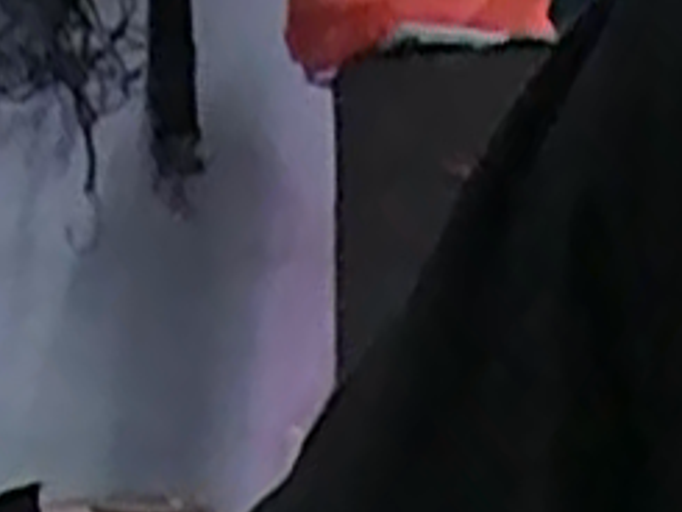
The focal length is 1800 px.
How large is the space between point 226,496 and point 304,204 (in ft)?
0.972

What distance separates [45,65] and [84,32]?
0.192 ft

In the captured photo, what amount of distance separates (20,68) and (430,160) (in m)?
0.362

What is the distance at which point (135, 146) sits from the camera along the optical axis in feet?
5.464

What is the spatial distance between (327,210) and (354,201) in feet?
0.309

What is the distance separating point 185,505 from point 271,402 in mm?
130

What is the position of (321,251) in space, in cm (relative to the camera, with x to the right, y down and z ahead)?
(-1.9, -0.4, 177.0)

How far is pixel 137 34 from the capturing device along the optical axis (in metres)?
1.644

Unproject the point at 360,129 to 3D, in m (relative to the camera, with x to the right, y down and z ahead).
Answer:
(0.017, -0.114, 1.622)

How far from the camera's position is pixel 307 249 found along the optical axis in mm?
1766

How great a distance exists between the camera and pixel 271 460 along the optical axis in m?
1.710

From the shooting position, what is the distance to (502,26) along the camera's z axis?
1.604 meters

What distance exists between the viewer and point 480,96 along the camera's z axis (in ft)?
5.227

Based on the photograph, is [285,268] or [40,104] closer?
[40,104]

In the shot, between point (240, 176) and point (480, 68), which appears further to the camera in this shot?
point (240, 176)

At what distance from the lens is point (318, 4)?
1.631m

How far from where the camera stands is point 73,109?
5.200ft

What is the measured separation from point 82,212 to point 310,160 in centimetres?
25.6

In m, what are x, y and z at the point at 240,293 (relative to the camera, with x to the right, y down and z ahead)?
(-0.099, 0.037, 1.776)

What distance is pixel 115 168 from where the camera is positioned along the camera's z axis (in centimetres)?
165.2
